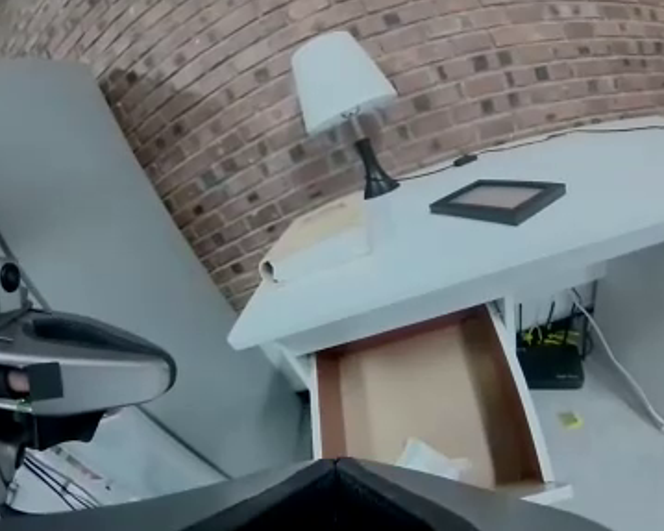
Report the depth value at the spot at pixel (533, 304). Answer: 33.2 in
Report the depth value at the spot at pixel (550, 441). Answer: 22.5 in
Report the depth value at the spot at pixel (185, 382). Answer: 24.0 in
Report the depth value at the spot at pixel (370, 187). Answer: 26.9 in
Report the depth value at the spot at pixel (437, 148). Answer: 29.5 in
